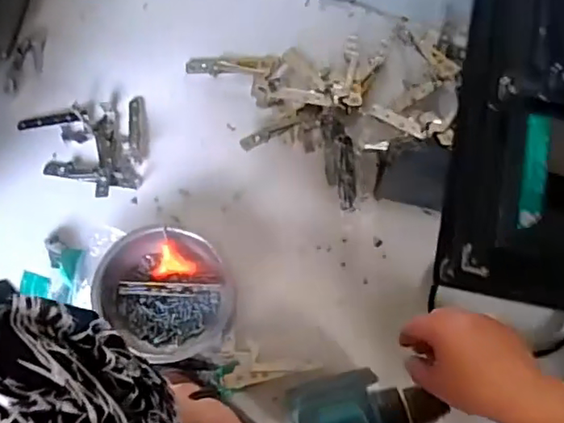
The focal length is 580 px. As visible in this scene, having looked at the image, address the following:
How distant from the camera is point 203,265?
0.811 m

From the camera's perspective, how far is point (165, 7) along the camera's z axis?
0.954 metres

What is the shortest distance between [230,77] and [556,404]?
68.0 centimetres

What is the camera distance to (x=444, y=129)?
0.869 m

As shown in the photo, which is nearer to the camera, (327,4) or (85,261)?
(85,261)

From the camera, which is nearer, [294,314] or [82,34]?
[294,314]

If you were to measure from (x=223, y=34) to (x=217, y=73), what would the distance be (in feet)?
0.241

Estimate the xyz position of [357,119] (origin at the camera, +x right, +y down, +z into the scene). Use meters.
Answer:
(0.116, -0.141, 0.883)

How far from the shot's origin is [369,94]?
35.65 inches

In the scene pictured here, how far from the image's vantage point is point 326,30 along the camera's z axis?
0.951 m

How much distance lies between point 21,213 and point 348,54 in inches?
21.92

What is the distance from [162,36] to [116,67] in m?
0.089

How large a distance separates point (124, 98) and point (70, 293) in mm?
309

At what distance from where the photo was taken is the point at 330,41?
3.095 ft

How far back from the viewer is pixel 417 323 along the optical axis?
0.492 metres

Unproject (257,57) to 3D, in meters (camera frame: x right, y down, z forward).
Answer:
(-0.039, -0.247, 0.929)

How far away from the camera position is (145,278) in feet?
2.673

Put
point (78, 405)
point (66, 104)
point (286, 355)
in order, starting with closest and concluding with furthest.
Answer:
point (78, 405)
point (286, 355)
point (66, 104)

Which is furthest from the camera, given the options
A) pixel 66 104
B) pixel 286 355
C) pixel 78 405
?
pixel 66 104

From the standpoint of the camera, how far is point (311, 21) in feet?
3.137

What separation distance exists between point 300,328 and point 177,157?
31.7 centimetres

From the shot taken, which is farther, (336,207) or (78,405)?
(336,207)

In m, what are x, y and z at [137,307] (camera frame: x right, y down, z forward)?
(-0.199, 0.133, 0.796)
